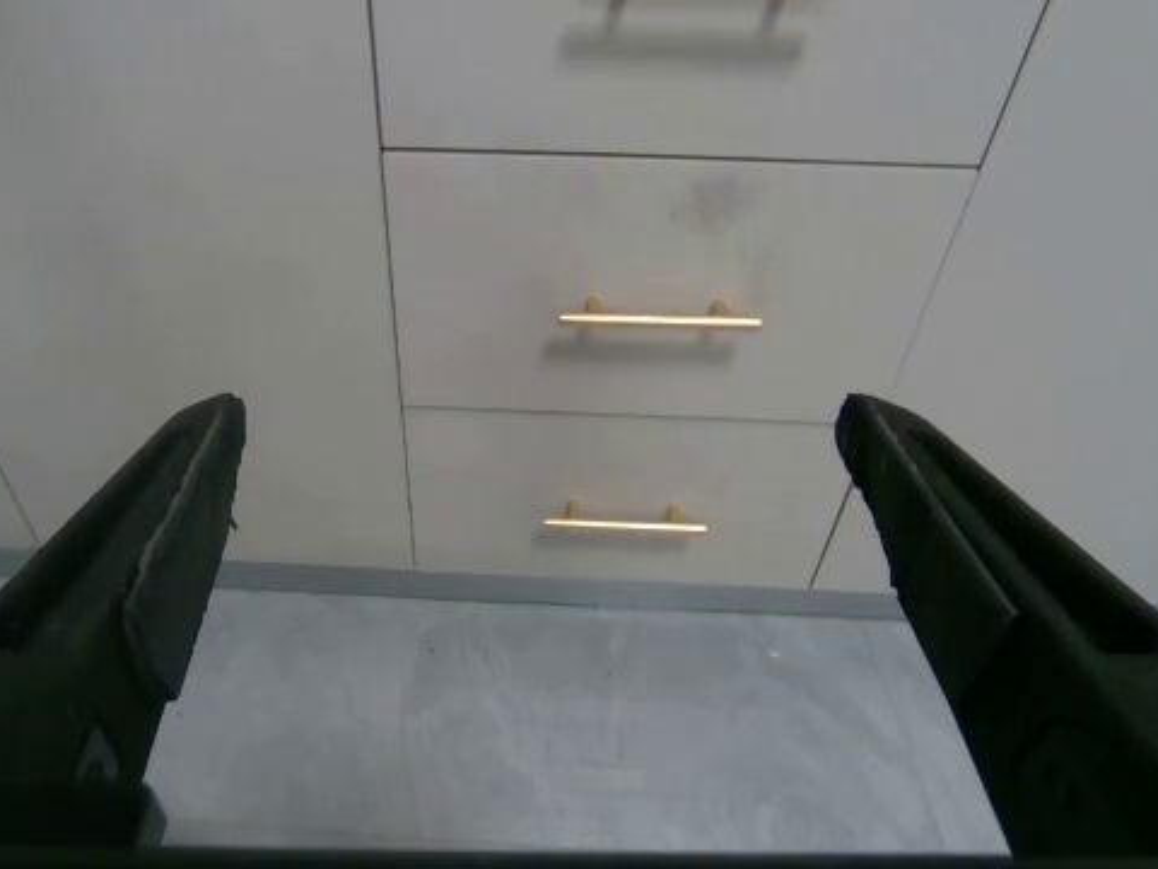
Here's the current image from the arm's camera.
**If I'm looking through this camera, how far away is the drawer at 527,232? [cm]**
approx. 56.4 centimetres

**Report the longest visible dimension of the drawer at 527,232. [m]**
approx. 0.391 metres

